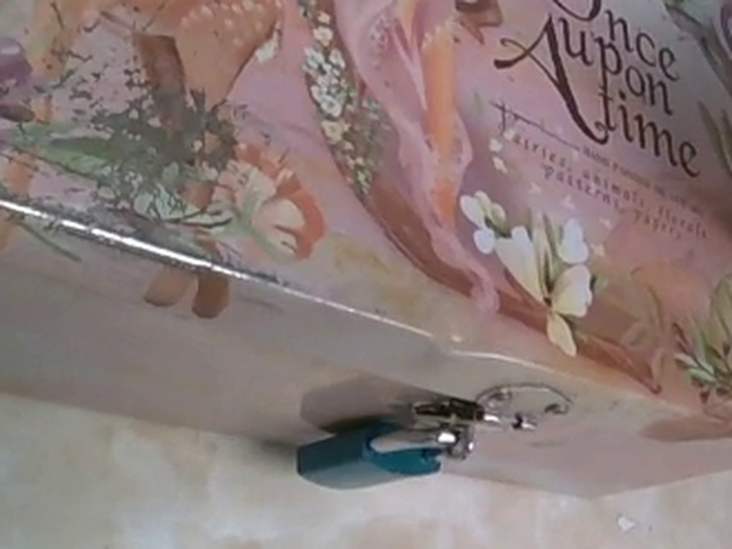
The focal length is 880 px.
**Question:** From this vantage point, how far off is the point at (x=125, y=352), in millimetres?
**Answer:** 158 mm

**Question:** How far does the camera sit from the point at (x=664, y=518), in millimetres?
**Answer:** 306 mm

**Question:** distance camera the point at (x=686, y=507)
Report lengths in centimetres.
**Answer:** 31.6 cm

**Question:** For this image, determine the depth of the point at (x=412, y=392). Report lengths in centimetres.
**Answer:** 17.2 cm

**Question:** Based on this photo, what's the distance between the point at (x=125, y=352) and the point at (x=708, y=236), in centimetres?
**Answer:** 14.6 cm

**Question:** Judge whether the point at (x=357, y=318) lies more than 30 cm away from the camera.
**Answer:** nope

